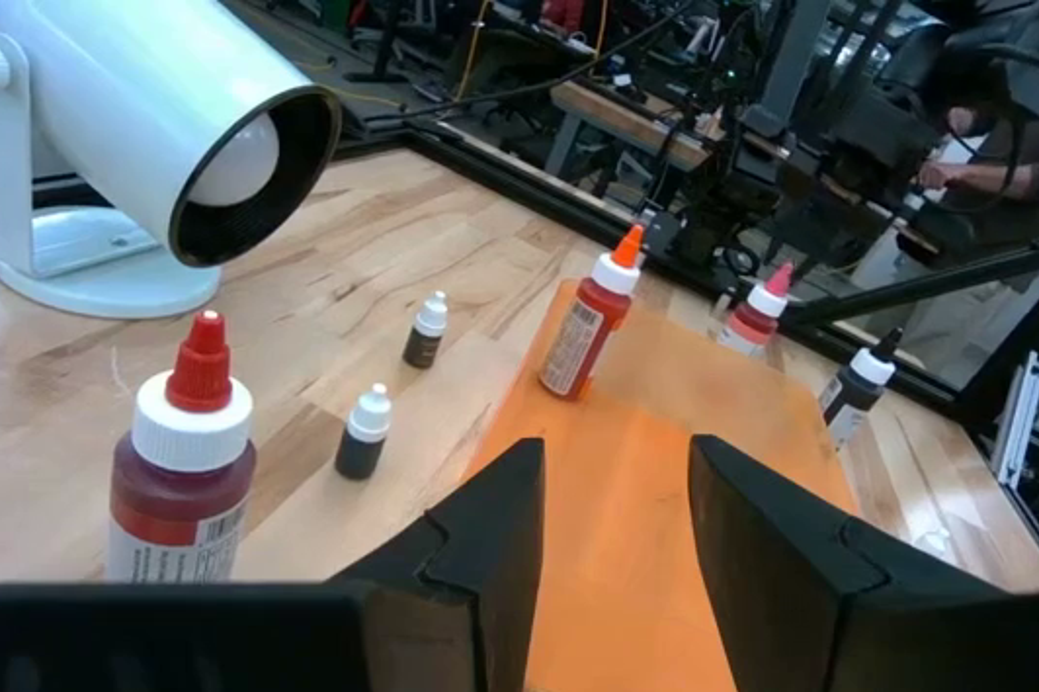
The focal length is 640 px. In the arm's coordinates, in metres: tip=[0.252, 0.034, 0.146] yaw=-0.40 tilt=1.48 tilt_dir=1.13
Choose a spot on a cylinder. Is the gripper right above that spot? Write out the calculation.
Cylinder: at (141, 118)
Going straight down, the gripper lands: below the image
Offset right in the image: about -0.186 m
Offset up in the image: about 0.182 m
Image right, in the arm's axes = (cos(yaw), sin(yaw)) = (cos(-0.40), sin(-0.40)) = (0.921, -0.389)
Image up, in the arm's axes = (-sin(yaw), cos(yaw)) = (0.389, 0.921)
Move = offset right * image right + offset up * image up = -0.186 * (0.921, -0.389) + 0.182 * (0.389, 0.921) = (-0.101, 0.240) m
New position = tip + move = (0.252, 0.034) + (-0.101, 0.240) = (0.151, 0.274) m
Length of the move = sqrt((-0.101)^2 + 0.240^2) = 0.260 m
Lined up (within 0.02 m)? 0.260 >= 0.02, so no
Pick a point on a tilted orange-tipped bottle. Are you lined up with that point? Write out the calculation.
Tilted orange-tipped bottle: at (590, 321)
Going straight down, the gripper lands: below the image
Offset right in the image: about 0.037 m
Offset up in the image: about 0.276 m
Image right, in the arm's axes = (cos(yaw), sin(yaw)) = (cos(-0.40), sin(-0.40)) = (0.921, -0.389)
Image up, in the arm's axes = (-sin(yaw), cos(yaw)) = (0.389, 0.921)
Move = offset right * image right + offset up * image up = 0.037 * (0.921, -0.389) + 0.276 * (0.389, 0.921) = (0.141, 0.240) m
New position = tip + move = (0.252, 0.034) + (0.141, 0.240) = (0.393, 0.274) m
Length of the move = sqrt(0.141^2 + 0.240^2) = 0.278 m
Lined up (within 0.02 m)? 0.278 >= 0.02, so no
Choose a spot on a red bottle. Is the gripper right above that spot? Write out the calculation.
Red bottle: at (182, 450)
Going straight down, the gripper lands: below the image
Offset right in the image: about -0.089 m
Offset up in the image: about 0.043 m
Image right, in the arm's axes = (cos(yaw), sin(yaw)) = (cos(-0.40), sin(-0.40)) = (0.921, -0.389)
Image up, in the arm's axes = (-sin(yaw), cos(yaw)) = (0.389, 0.921)
Move = offset right * image right + offset up * image up = -0.089 * (0.921, -0.389) + 0.043 * (0.389, 0.921) = (-0.065, 0.074) m
New position = tip + move = (0.252, 0.034) + (-0.065, 0.074) = (0.187, 0.108) m
Length of the move = sqrt((-0.065)^2 + 0.074^2) = 0.098 m
Lined up (within 0.02 m)? 0.098 >= 0.02, so no
